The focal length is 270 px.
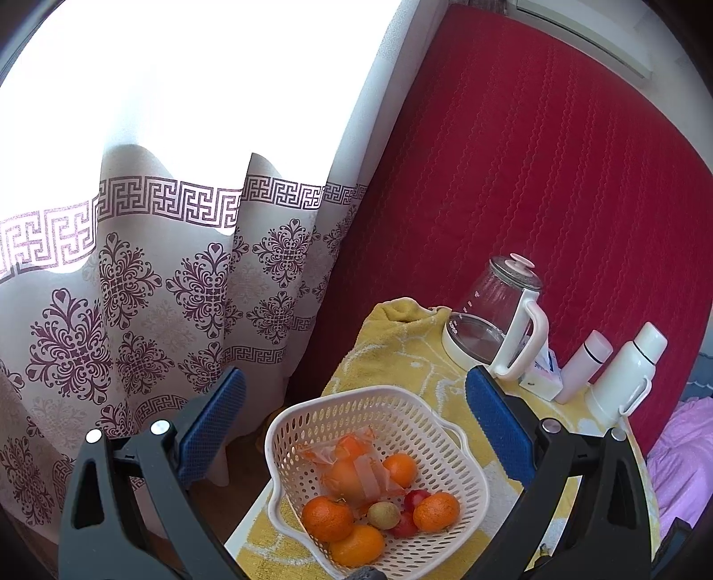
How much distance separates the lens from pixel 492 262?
0.41m

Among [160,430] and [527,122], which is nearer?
[160,430]

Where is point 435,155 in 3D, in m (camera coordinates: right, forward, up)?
(0.268, 0.800, 0.453)

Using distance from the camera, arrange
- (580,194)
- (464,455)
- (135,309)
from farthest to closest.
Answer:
(580,194) > (135,309) > (464,455)

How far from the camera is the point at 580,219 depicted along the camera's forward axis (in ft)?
2.17

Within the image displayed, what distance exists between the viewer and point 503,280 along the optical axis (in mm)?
390

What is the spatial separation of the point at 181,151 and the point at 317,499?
0.38 m

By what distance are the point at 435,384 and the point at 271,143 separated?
1.593ft

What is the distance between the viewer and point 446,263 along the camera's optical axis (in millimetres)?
839

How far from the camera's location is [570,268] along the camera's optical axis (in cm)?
69.4

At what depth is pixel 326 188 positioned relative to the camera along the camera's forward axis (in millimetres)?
646

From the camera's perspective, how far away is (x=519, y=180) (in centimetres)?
71.8

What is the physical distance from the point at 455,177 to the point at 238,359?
833 mm

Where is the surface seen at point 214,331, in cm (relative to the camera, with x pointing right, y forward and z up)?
(-20.9, 37.0, -5.9)

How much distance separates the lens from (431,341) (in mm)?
487

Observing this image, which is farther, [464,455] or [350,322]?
[350,322]

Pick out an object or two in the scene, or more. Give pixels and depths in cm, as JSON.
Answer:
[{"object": "white perforated basket", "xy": [464, 460], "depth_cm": 20.5}, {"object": "patterned curtain", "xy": [156, 277], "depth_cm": 31.0}, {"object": "small green-brown fruit", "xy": [383, 515], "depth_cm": 16.5}, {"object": "red padded wall", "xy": [535, 179], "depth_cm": 69.9}]

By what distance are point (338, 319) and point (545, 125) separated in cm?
105.5
